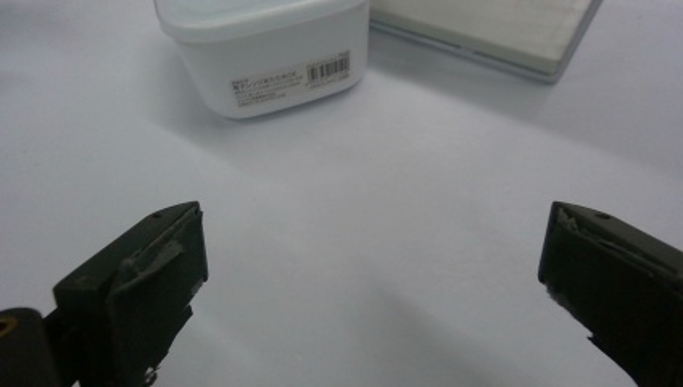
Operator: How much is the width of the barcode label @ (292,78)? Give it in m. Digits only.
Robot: 0.015
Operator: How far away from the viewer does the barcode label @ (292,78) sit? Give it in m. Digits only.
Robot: 0.199
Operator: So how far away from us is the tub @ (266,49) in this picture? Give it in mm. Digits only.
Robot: 180
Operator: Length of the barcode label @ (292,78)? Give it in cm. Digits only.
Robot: 6.9
